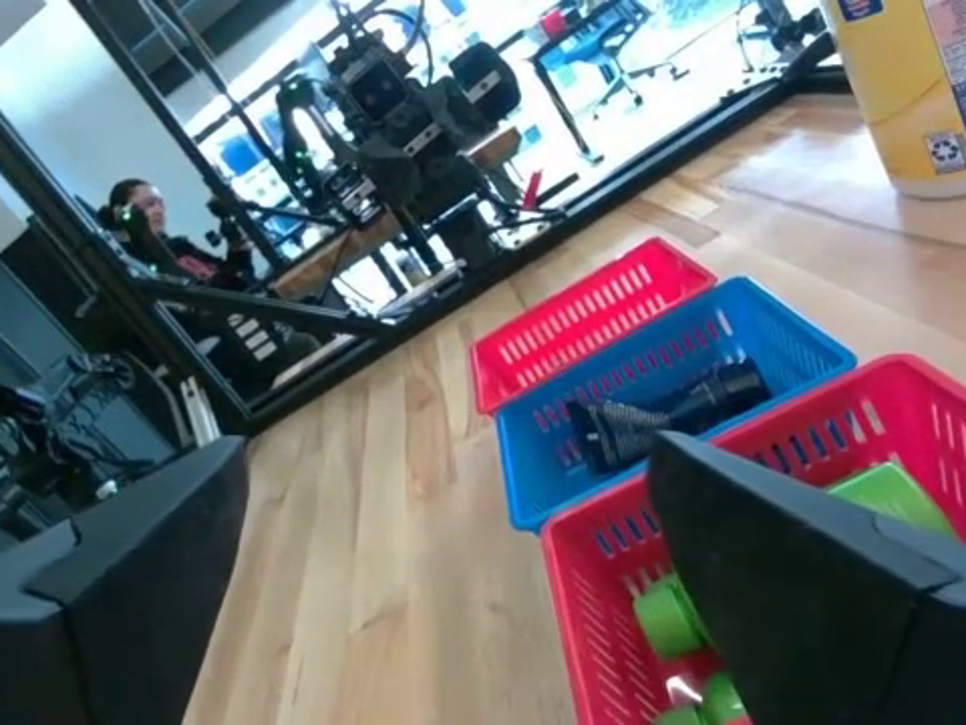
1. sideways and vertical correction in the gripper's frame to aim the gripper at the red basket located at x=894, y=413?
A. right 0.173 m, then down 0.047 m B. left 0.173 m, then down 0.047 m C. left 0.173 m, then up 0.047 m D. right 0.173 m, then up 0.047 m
A. right 0.173 m, then down 0.047 m
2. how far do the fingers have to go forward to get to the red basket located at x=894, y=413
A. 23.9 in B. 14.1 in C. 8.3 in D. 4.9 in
D. 4.9 in
